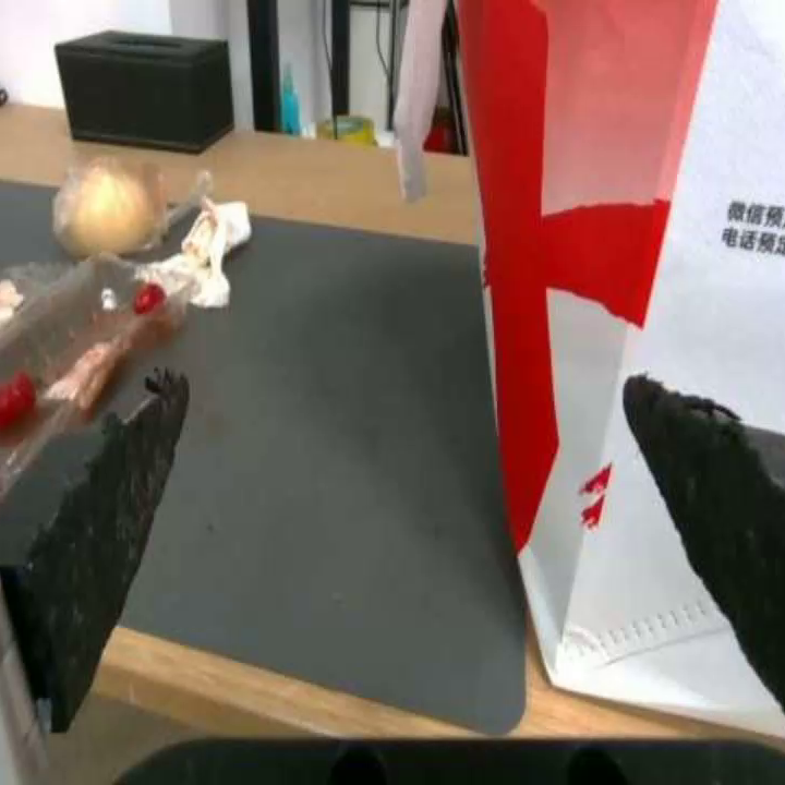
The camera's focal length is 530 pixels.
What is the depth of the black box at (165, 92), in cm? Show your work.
Physical span ≈ 22.9 cm
Edges: (61, 82), (231, 99)
Apparent span = sqrt((231 - 61)^2 + (99 - 82)^2) = 171 px
Distance = focal length * physical span / apparent span = 530 * 22.9 / 171 = 71.0 cm
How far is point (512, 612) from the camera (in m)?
0.258
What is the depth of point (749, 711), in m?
0.213
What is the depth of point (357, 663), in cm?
23.9
